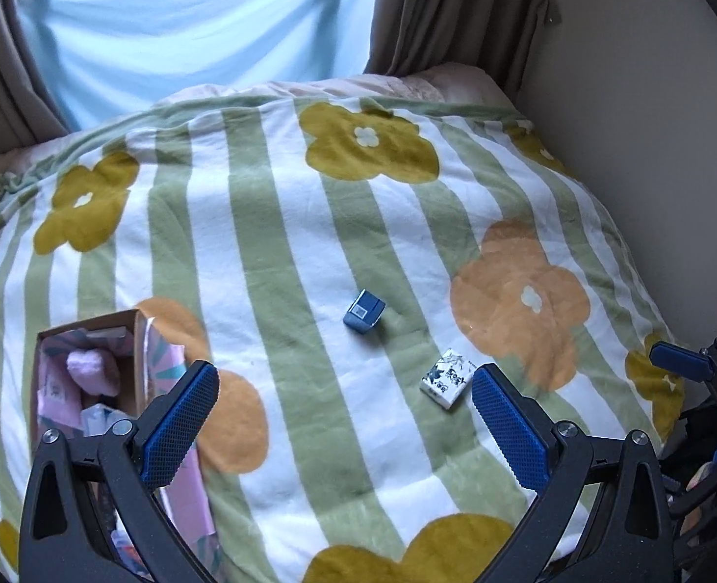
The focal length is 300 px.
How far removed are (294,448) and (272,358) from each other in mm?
108

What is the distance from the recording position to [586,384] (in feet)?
1.115

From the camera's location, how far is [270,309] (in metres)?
0.365

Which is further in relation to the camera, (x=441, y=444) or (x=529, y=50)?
(x=529, y=50)

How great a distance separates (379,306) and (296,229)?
0.511ft

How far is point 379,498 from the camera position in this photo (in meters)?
0.273

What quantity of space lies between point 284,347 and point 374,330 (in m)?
0.114

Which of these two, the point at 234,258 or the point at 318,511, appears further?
the point at 234,258

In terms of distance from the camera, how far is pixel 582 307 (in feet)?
1.375

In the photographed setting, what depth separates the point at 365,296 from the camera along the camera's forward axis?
36.1 cm

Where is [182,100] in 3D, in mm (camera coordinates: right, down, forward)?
(-365, -396, 459)

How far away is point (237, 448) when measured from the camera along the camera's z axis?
27.4 centimetres

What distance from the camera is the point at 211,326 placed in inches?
13.40

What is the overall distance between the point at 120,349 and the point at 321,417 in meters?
0.250

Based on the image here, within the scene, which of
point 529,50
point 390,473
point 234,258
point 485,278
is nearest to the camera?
point 390,473

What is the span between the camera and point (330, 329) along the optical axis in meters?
0.368

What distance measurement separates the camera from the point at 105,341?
0.246 m

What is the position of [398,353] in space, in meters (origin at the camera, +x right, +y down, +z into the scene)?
(0.050, 0.076, 0.368)

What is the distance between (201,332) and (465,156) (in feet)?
1.721

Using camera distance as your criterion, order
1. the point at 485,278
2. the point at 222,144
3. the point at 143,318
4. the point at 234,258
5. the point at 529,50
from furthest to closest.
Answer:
the point at 529,50, the point at 222,144, the point at 485,278, the point at 234,258, the point at 143,318

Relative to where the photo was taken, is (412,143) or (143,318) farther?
(412,143)

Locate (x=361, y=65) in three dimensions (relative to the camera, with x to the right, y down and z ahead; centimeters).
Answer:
(1.8, -70.0, 75.0)

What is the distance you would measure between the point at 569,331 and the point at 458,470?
28.3 centimetres
